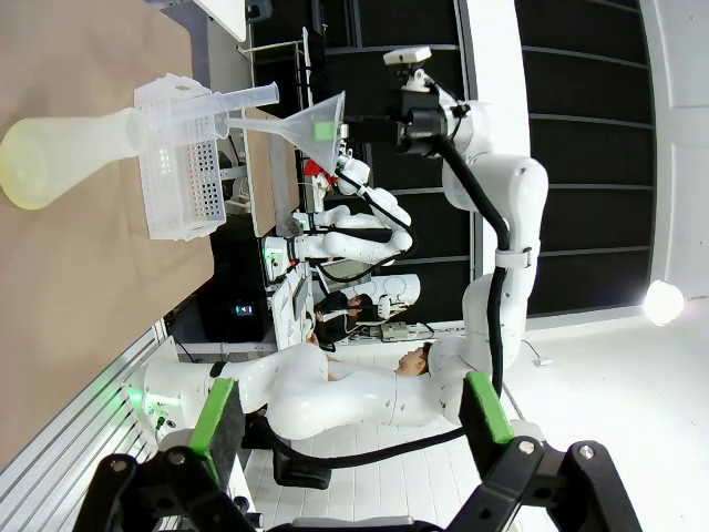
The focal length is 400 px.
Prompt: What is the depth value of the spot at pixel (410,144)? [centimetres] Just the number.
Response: 51.2

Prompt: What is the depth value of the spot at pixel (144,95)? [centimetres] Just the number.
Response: 55.8

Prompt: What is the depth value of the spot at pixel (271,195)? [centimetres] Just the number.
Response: 201.2

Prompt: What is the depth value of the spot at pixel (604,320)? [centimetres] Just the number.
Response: 437.2

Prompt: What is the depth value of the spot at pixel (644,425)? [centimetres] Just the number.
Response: 255.0

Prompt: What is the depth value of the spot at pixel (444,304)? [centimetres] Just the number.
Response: 487.8

